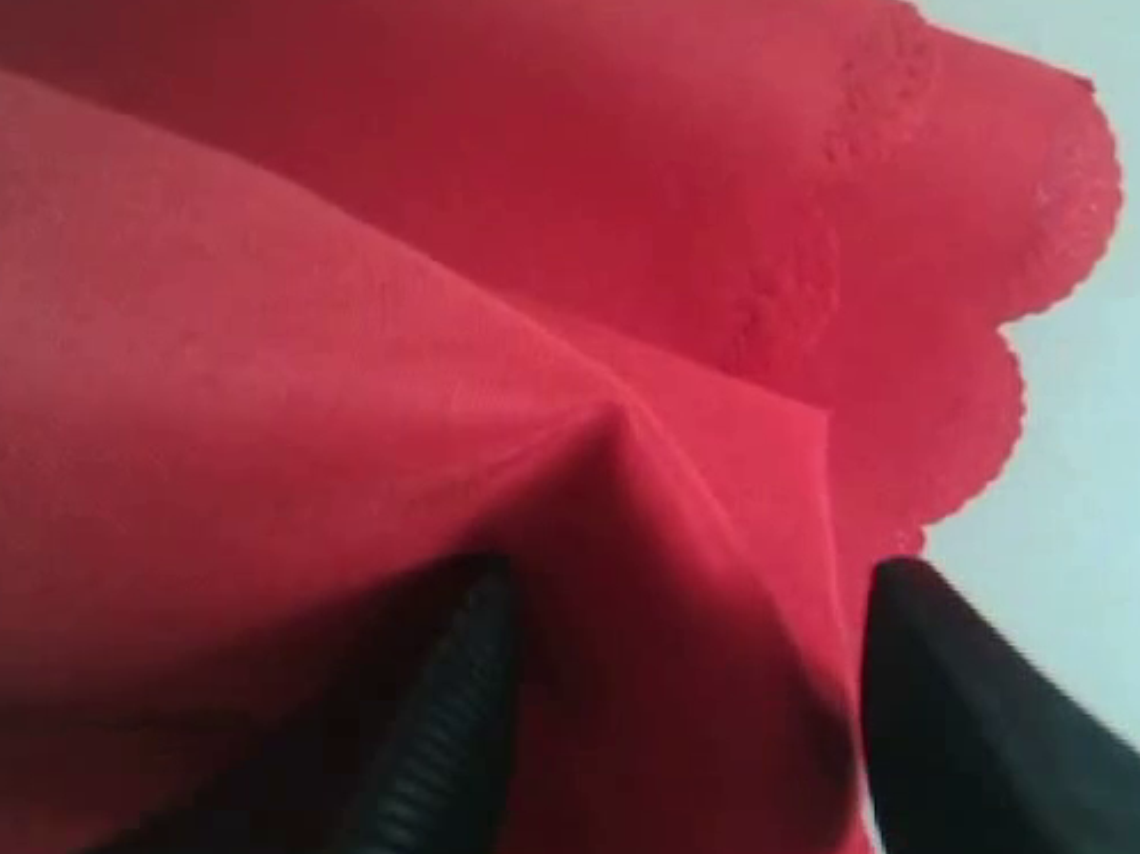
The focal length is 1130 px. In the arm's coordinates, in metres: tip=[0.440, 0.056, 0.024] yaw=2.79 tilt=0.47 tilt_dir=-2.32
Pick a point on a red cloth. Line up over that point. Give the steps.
Red cloth: at (431, 200)
Spot straight below the gripper: (646, 597)
Gap right in the image ~ -0.029 m
Gap up in the image ~ 0.049 m
Image right, in the arm's axes = (cos(yaw), sin(yaw)) = (cos(2.79), sin(2.79)) = (-0.939, 0.344)
Image up, in the arm's axes = (-sin(yaw), cos(yaw)) = (-0.344, -0.939)
Move = gap right * image right + gap up * image up = -0.029 * (-0.939, 0.344) + 0.049 * (-0.344, -0.939) = (0.010, -0.056) m
Target = tip + move = (0.440, 0.056) + (0.010, -0.056) = (0.450, 0.000) m
Distance to move = sqrt(0.010**2 + (-0.056)**2) = 0.057 m
Lined up to begin with (within 0.02 m)? 0.057 >= 0.02, so no
